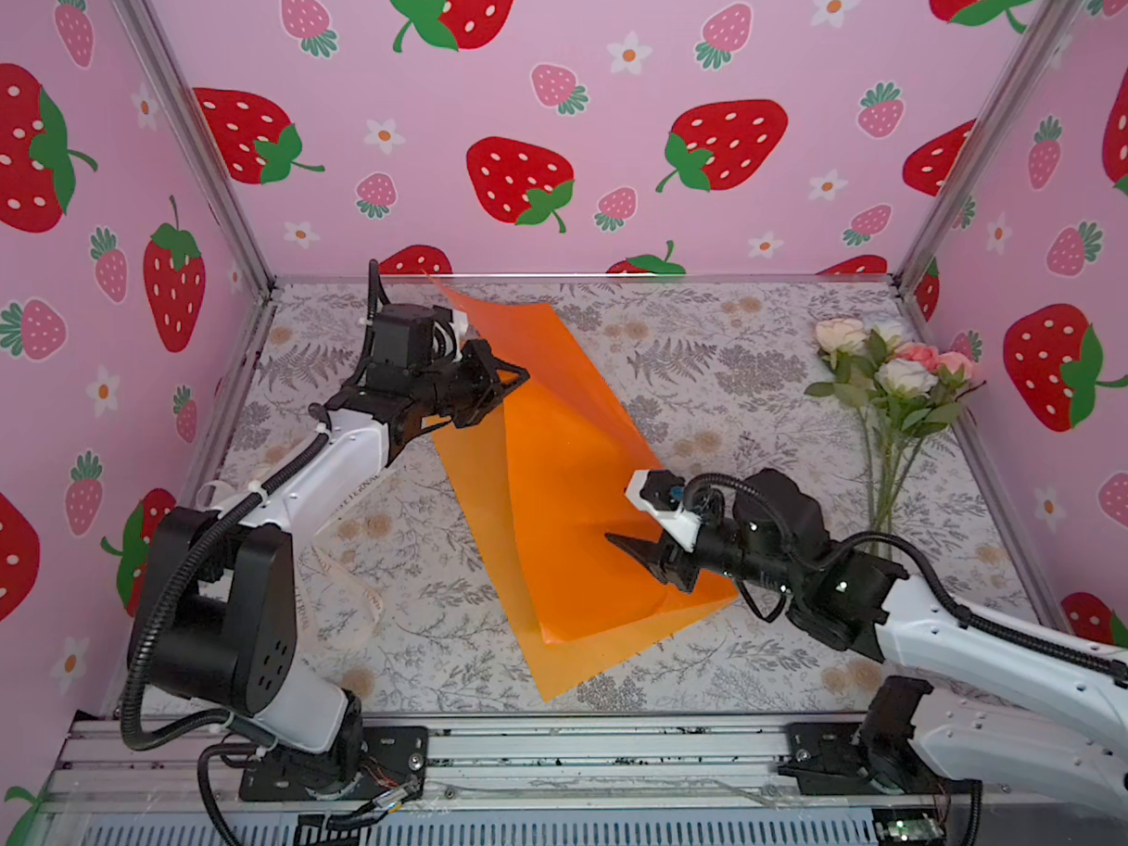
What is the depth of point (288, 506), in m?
0.498
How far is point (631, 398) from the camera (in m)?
1.070
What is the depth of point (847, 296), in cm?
122.8
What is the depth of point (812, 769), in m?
0.743
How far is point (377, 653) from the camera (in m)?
0.833
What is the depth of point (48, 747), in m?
0.763
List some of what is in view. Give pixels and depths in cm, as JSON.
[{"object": "cream ribbon string", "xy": [380, 601], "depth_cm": 86.1}]
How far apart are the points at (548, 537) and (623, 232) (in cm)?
56.1
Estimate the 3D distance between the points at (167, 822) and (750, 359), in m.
0.976
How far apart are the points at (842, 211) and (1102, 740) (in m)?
0.876
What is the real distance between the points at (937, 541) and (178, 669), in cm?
90.9
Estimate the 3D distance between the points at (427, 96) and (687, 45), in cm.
38.3
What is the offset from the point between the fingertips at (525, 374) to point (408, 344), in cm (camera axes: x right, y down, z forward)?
-11.6, -3.9, -17.1
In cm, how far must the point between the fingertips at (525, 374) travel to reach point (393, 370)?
21.6
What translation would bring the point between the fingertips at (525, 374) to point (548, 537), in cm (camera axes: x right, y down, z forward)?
2.9, 22.4, 4.7
